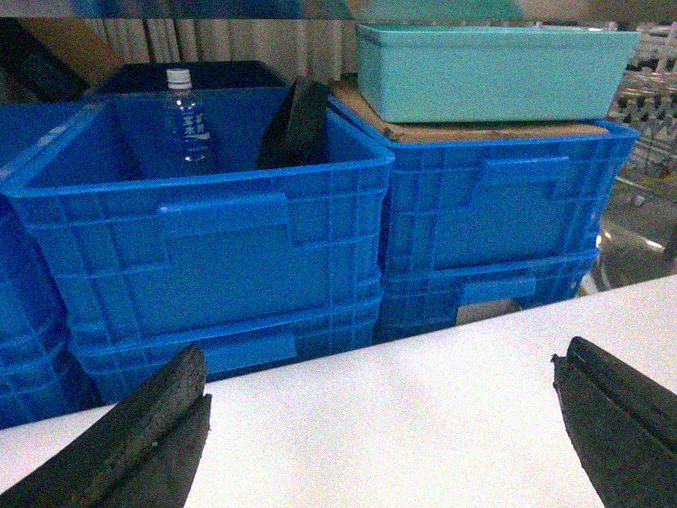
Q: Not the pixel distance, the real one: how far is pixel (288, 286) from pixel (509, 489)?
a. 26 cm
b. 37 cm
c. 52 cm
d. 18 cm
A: a
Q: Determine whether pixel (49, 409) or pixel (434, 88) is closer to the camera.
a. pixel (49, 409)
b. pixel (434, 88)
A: a
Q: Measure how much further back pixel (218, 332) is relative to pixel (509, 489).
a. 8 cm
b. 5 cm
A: a
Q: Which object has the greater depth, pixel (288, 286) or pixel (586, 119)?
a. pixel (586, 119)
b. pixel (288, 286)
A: a
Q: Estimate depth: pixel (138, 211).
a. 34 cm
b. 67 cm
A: a
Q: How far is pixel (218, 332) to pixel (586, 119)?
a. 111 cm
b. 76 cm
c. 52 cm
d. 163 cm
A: c
